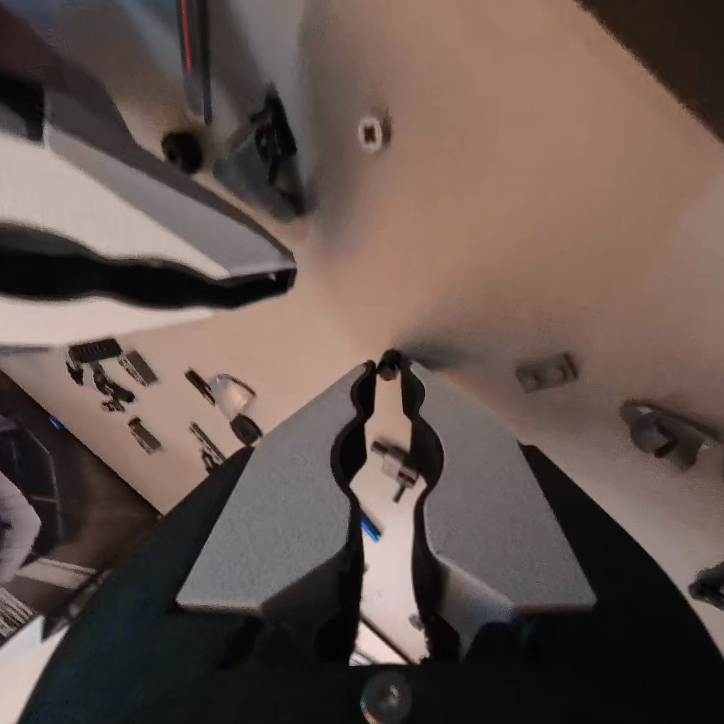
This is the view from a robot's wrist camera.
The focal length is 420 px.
**Is the point at x=406, y=379 further back in the scene than the point at x=334, y=723?**
yes

**In terms of distance from the camera, by what margin does the point at x=266, y=376 exceed the point at x=451, y=342?**
The point at x=266, y=376 is 6.9 cm farther back.

**Camera distance of the point at x=453, y=49?**
The depth is 10.1 cm.

**Find the real distance, not the image one, between the point at x=451, y=342 and the point at x=300, y=8.**
They're about 9.5 cm apart.

**What is the Euclidean distance between the point at x=453, y=49 and the point at x=334, y=723?**
Roughly 12.6 cm in a straight line.

**Calculate the distance from the point at x=406, y=379 to the point at x=266, y=376.**
About 10.3 cm, straight-line.

